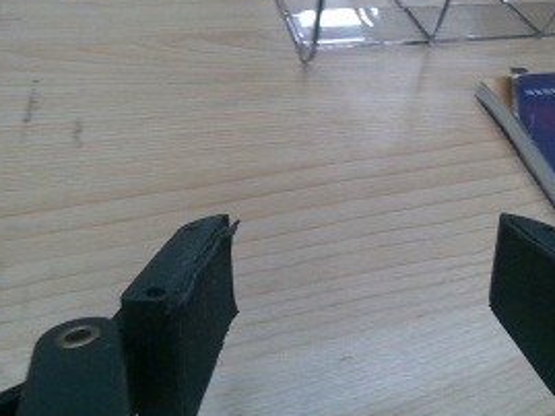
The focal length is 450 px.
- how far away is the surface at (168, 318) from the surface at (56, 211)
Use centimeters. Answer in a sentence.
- Between the surface at (56, 211) and the surface at (168, 318), the distance is 12.9 cm.
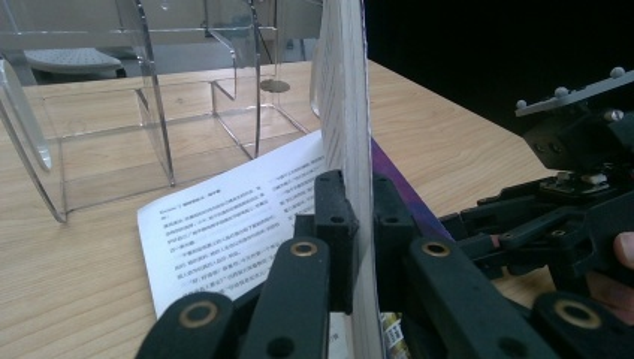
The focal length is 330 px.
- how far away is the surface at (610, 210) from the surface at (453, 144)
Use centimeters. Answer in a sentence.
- Between the surface at (453, 144) and the surface at (610, 210), the distance is 25.5 cm.
